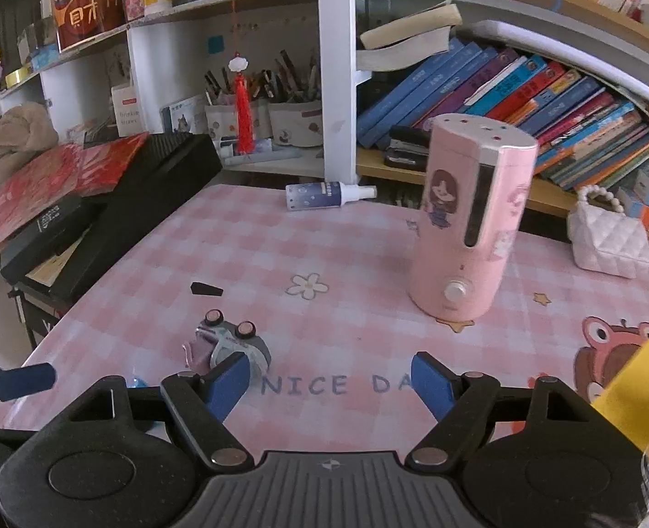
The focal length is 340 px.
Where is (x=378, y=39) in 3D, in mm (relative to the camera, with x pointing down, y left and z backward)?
(-290, -68, -367)

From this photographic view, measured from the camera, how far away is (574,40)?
0.331 meters

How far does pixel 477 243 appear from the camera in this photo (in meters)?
0.228

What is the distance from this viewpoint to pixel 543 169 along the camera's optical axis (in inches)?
16.86

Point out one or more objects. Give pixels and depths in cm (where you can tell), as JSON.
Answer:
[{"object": "tall pink cylinder", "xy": [473, 219], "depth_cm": 21.8}, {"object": "toy car", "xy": [226, 346]}, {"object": "yellow box", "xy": [637, 406]}]

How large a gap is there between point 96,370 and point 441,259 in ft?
1.016

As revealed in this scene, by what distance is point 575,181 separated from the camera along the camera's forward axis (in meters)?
0.406

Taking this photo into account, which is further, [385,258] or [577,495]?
[385,258]

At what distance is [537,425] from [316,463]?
4.8 cm

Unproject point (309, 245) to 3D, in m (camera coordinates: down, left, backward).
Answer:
(-0.021, 0.016, -0.379)

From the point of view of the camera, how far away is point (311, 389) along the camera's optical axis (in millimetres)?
238

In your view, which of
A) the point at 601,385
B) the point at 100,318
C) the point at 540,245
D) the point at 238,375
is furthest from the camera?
the point at 540,245

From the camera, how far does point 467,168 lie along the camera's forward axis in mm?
203

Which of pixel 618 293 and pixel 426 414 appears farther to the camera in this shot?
pixel 618 293

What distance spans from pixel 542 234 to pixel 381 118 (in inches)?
11.27

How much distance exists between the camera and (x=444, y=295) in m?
0.270

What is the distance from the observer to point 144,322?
29.0 centimetres

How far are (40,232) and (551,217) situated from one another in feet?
2.307
